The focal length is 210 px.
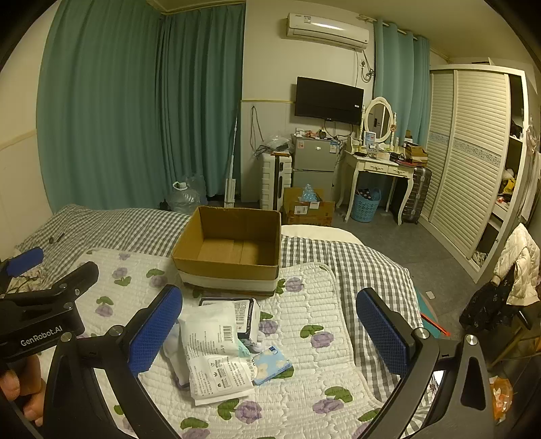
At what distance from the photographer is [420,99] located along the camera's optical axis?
5.358ft

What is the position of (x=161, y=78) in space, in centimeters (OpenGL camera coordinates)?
(-114.9, 156.2, -156.5)

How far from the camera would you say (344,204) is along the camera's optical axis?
225.9 cm

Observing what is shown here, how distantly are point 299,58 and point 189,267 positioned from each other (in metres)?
2.220

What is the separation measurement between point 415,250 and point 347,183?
99.4 cm

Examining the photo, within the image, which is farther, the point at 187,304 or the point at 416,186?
the point at 416,186

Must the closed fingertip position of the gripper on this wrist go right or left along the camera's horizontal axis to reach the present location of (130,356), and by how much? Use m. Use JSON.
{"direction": "left", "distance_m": 0.052}

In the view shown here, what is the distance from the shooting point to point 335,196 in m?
2.296

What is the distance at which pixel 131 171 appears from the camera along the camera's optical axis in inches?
58.23

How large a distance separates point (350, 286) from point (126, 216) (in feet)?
2.533

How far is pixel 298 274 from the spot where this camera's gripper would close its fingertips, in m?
0.384

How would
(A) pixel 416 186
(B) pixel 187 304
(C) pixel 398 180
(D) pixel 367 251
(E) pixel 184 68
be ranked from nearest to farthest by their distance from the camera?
(B) pixel 187 304 < (D) pixel 367 251 < (E) pixel 184 68 < (A) pixel 416 186 < (C) pixel 398 180

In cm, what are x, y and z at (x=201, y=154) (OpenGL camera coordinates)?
(-76.2, 80.6, -215.0)

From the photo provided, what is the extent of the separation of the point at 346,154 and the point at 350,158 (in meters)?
0.095

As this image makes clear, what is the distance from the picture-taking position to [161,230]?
596 millimetres

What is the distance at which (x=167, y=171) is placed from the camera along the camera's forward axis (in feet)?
6.930

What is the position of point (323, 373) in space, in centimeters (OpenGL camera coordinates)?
(9.5, -26.3, -29.8)

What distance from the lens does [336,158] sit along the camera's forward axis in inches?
72.36

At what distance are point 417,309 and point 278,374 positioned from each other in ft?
1.173

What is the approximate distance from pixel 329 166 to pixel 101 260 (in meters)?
1.877

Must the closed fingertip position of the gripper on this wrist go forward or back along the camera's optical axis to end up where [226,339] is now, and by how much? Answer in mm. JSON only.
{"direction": "forward", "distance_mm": 145}

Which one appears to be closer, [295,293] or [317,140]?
[295,293]

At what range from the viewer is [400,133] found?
6.192ft

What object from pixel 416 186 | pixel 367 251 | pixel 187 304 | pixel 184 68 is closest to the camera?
pixel 187 304

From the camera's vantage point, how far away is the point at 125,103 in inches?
46.59

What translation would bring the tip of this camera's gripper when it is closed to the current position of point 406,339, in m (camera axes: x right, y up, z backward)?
(0.054, -0.009, 0.068)

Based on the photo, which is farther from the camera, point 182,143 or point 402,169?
point 182,143
